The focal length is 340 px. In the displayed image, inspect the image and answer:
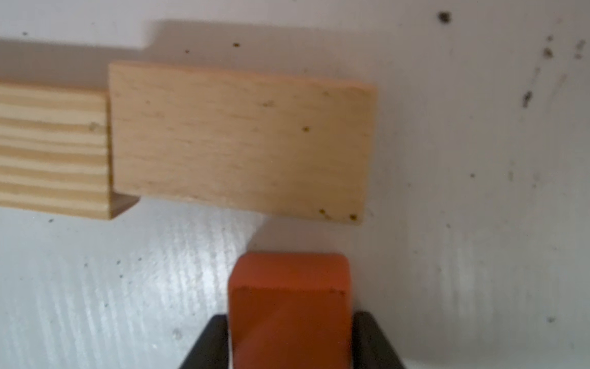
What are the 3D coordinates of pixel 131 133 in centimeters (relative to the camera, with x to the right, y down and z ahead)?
(-4.0, -1.2, 8.2)

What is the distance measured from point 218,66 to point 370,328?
75 mm

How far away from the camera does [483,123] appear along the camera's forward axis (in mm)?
87

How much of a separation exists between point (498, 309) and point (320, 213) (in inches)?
2.34

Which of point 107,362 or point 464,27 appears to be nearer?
point 464,27

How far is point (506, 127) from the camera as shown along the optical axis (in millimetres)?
87

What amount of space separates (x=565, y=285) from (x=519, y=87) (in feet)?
0.171

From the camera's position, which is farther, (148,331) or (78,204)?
(148,331)

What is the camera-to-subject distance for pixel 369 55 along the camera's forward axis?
0.085m

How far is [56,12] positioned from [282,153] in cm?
7.2

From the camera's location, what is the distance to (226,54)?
0.087m

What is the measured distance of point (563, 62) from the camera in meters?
0.081

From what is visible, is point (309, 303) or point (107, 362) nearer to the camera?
point (309, 303)

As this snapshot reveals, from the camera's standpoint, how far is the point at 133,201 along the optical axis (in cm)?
9.6

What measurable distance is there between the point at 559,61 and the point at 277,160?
71 mm

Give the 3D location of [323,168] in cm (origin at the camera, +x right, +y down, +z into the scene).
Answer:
(0.7, -0.4, 8.0)

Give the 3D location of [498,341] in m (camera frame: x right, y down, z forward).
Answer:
(0.057, 0.040, 0.104)

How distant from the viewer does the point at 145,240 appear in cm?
10.5

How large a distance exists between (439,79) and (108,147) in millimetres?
85

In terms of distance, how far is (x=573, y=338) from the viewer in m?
0.101

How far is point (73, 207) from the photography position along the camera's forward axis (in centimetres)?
8.9
